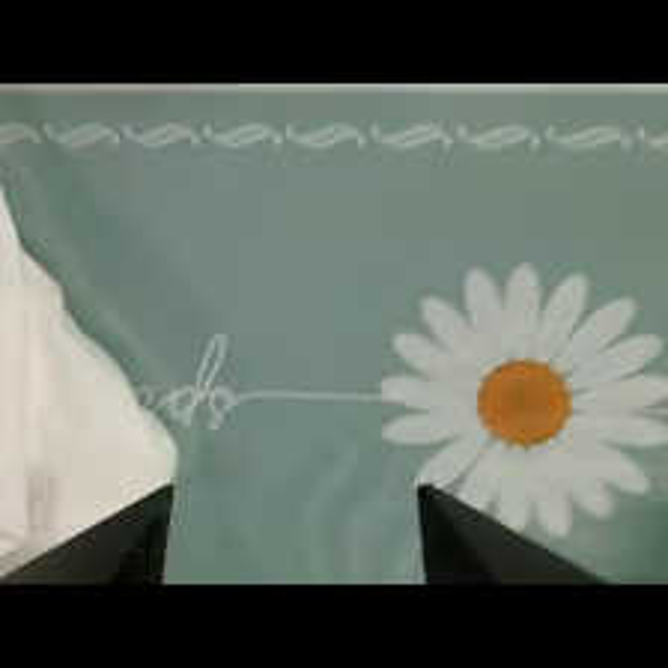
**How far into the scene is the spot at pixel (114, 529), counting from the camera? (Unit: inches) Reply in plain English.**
The range from the camera to the spot at pixel (114, 529) is 6.2 in.

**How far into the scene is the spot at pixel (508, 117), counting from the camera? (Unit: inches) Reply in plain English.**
The range from the camera to the spot at pixel (508, 117) is 11.4 in.

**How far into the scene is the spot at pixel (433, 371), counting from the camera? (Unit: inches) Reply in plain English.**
The range from the camera to the spot at pixel (433, 371) is 12.1 in.

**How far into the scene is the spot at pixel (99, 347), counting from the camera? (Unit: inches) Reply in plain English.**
The range from the camera to the spot at pixel (99, 347) is 12.6 in.

